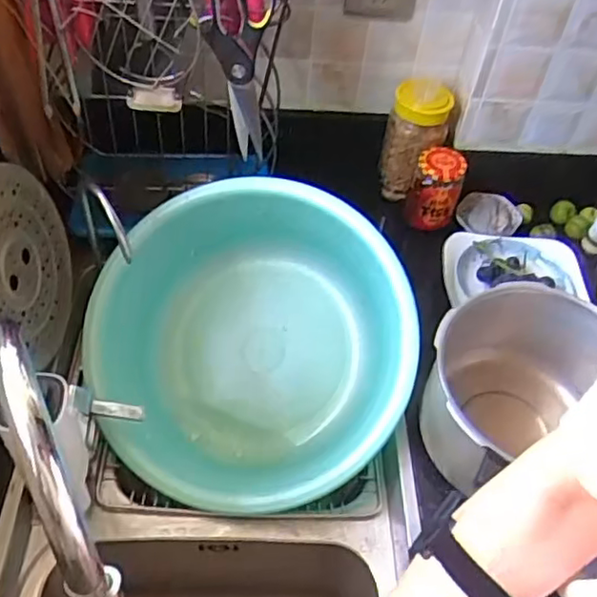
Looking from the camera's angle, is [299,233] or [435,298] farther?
[435,298]

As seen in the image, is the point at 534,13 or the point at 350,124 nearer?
the point at 534,13

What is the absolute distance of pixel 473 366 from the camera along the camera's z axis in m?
0.76

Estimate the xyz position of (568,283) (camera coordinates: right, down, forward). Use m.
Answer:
(0.355, -0.019, 0.835)

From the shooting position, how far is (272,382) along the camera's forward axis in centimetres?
84.0

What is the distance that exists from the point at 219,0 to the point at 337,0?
9.47 inches

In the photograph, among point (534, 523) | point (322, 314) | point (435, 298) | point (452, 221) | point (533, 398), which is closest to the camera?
point (534, 523)

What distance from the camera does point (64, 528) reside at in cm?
36.7

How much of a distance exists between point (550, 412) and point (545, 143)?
39.3 centimetres

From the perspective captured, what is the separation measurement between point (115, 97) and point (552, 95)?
0.56 m

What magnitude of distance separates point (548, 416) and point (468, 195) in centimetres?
36.6

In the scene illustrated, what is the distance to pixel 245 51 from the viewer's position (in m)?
0.66

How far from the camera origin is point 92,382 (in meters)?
0.77

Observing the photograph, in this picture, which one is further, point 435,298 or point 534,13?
point 435,298

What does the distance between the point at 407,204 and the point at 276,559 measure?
1.747ft

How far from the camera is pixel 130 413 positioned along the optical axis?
0.68 meters

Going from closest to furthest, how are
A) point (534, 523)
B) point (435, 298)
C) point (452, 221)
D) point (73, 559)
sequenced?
point (73, 559), point (534, 523), point (452, 221), point (435, 298)

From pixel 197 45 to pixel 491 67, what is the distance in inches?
15.02

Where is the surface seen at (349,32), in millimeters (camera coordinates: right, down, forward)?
(70, -362, 865)

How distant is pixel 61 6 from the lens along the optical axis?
64.9 cm

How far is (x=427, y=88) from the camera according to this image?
0.89 metres

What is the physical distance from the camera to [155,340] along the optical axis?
2.664 feet

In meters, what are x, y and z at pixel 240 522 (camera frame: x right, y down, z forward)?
(-0.062, 0.241, 0.684)
